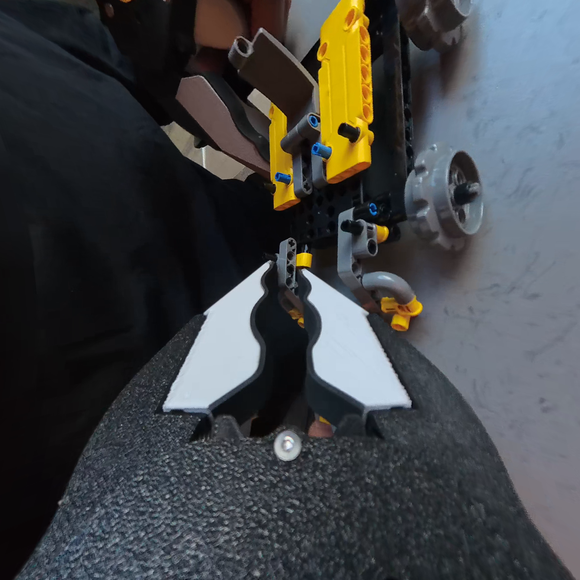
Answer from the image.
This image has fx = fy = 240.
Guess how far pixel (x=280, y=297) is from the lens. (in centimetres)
~14.8 cm.
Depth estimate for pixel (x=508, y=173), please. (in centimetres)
~9.5 cm.
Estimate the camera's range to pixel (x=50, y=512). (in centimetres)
~15.7 cm.
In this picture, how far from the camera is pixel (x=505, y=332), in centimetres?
~9.7 cm.
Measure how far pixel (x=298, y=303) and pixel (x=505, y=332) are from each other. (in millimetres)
~95 mm.
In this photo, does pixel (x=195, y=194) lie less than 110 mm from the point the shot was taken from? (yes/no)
No.
